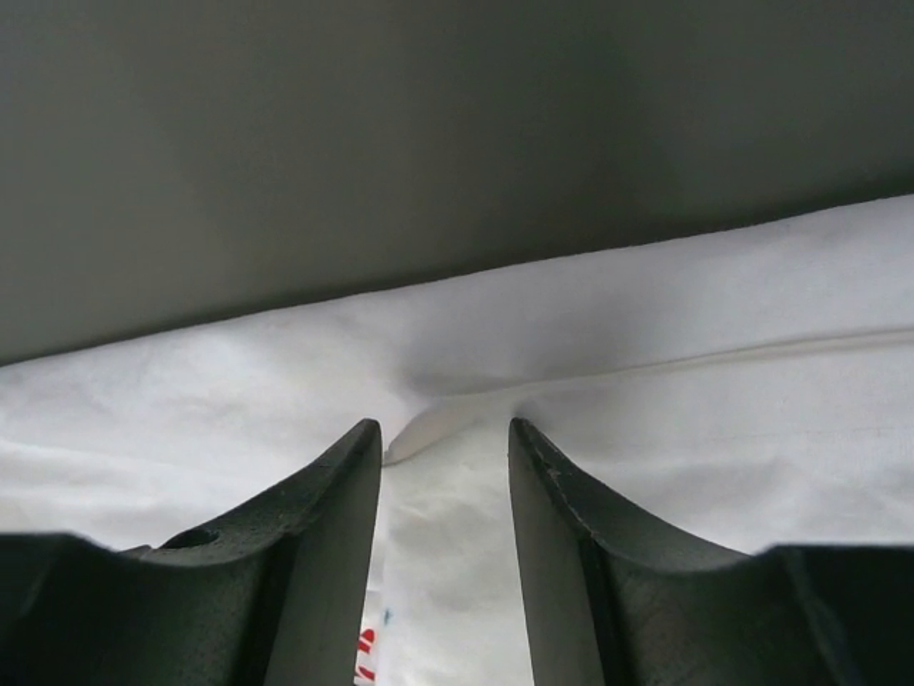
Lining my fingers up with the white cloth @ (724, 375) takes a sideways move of 6.2 cm to the right.
